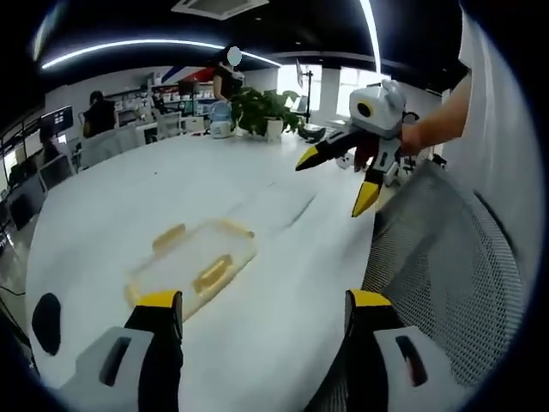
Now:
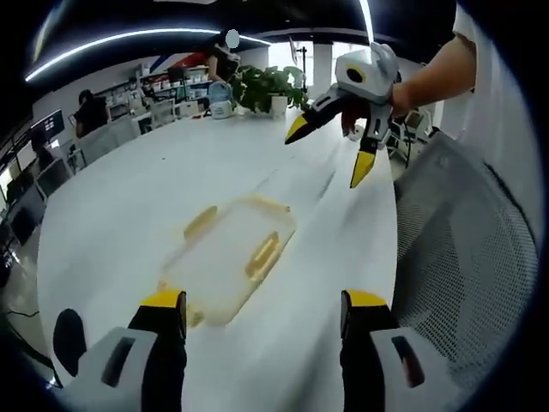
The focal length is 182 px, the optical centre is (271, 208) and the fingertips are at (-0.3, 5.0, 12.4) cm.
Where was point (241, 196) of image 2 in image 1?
[214, 216]
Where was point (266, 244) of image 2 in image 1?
[216, 264]
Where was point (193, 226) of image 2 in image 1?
[162, 239]
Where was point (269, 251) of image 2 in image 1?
[220, 271]
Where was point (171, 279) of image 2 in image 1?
[138, 284]
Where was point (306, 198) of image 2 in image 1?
[275, 225]
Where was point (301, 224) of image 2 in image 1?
[264, 249]
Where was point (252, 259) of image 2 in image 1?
[200, 277]
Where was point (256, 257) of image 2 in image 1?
[204, 275]
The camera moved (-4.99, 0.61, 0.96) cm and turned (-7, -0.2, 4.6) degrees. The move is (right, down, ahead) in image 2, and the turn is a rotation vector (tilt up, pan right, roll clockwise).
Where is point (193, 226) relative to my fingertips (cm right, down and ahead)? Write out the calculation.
In image 1: (162, 239)
Lens distortion: too large to triangulate
Depth by eye ≈ 20.7 cm
Right of the camera ≈ -9.5 cm
Down from the camera ≈ 2.2 cm
From the fingertips = (right, down, depth) − fingertips = (-9.5, 2.2, 20.7) − (-0.3, 5.0, 12.4) = (-9.2, -2.8, 8.3) cm
Between the fingers? no
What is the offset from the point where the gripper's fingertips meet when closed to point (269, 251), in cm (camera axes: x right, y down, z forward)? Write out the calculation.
In image 1: (220, 271)
Lens distortion: too large to triangulate
Depth by eye ≈ 18.8 cm
Right of the camera = (x − centre x) × depth / focal length = (269 − 271) × 18.8 / 182 = -0.2 cm
Down from the camera = (y − centre y) × depth / focal length = (251 − 208) × 18.8 / 182 = 4.4 cm
From the fingertips = (right, down, depth) − fingertips = (-0.2, 4.4, 18.8) − (-0.3, 5.0, 12.4) = (0.1, -0.6, 6.4) cm
Between the fingers? no
